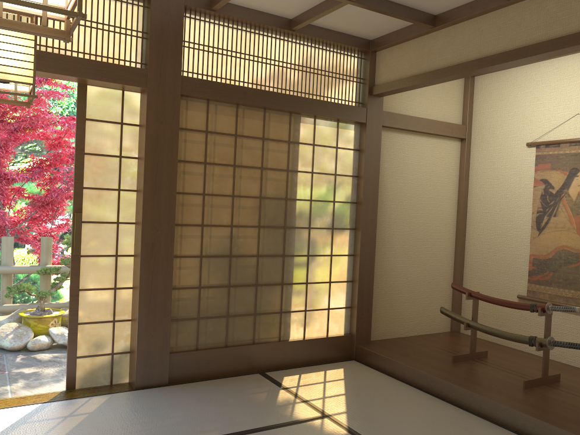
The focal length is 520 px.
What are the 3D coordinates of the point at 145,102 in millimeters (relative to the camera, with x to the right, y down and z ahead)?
(-1070, -848, 3868)

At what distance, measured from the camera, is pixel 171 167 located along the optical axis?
3.94m

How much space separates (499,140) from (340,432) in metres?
3.45

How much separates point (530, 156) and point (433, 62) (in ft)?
4.94

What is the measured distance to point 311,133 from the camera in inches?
184

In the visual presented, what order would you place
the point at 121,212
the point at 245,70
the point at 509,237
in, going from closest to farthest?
the point at 121,212, the point at 245,70, the point at 509,237

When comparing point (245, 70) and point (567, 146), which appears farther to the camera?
point (567, 146)

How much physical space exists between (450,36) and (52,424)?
394 cm

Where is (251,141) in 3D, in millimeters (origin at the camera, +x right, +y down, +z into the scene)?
(-321, -636, 4380)

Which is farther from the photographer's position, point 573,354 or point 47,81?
point 47,81

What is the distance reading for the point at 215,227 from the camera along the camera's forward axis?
13.9 ft

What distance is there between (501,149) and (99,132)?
3818 mm

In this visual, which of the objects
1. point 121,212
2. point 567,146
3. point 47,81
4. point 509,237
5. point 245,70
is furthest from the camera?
point 47,81

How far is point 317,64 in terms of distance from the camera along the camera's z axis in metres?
4.68

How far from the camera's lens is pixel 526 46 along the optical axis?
3.49 meters

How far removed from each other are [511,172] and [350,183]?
1.65 meters

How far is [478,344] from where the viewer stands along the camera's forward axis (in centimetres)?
515

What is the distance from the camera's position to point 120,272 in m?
3.99

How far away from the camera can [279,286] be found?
15.0 feet

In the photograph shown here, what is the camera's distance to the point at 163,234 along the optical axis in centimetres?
394

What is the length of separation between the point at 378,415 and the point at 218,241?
5.92 feet

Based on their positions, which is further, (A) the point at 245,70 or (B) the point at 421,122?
(B) the point at 421,122

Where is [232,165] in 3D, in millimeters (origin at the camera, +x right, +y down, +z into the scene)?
(-474, -425, 4293)
